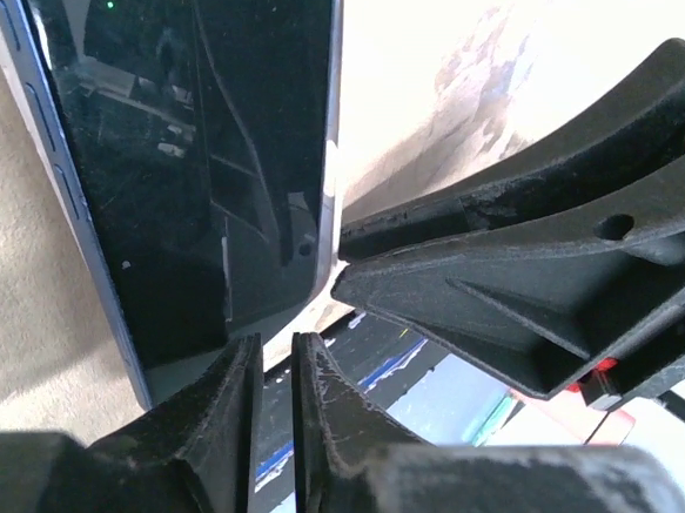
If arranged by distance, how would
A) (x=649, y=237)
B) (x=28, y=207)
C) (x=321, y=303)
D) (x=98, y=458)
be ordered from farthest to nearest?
(x=321, y=303)
(x=649, y=237)
(x=28, y=207)
(x=98, y=458)

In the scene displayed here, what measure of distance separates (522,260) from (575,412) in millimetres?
570

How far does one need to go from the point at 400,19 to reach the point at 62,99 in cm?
10.9

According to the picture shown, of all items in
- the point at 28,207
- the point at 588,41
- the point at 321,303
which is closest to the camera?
the point at 28,207

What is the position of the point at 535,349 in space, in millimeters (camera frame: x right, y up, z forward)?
(65, -31, 176)

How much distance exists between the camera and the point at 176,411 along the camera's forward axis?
0.084 metres

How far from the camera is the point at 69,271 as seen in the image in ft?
0.374

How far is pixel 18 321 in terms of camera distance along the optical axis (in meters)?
0.111

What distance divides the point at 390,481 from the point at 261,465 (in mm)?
233

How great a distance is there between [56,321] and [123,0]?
0.080 metres

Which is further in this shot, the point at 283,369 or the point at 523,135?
the point at 523,135

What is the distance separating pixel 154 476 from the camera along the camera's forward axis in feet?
0.136

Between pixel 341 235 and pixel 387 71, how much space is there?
0.055 m

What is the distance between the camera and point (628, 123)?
0.497 feet

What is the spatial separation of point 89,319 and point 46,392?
2.4cm

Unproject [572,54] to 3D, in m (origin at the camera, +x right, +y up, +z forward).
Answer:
(0.117, 0.104, 0.266)

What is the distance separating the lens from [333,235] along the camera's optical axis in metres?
0.158

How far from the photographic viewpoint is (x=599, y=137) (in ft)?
0.509

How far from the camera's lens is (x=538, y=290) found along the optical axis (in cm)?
15.7

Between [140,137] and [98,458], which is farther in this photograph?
[140,137]

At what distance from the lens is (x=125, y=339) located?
4.74 inches

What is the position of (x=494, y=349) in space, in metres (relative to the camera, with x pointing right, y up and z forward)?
(0.051, -0.031, 0.174)

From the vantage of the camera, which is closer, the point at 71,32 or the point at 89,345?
the point at 71,32
